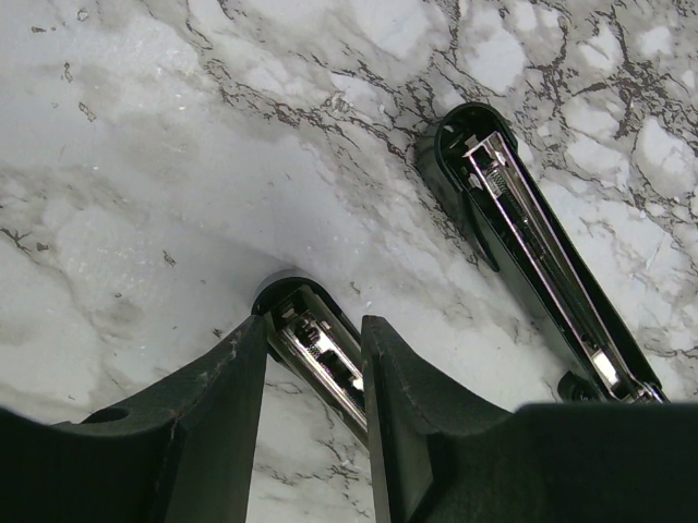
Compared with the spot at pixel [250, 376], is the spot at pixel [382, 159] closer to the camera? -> no
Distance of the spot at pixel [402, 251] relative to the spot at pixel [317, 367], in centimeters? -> 5.6 cm
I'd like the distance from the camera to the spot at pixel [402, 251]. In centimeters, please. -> 18.6 cm
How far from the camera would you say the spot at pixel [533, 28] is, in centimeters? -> 17.6 cm
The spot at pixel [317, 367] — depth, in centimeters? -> 16.9 cm
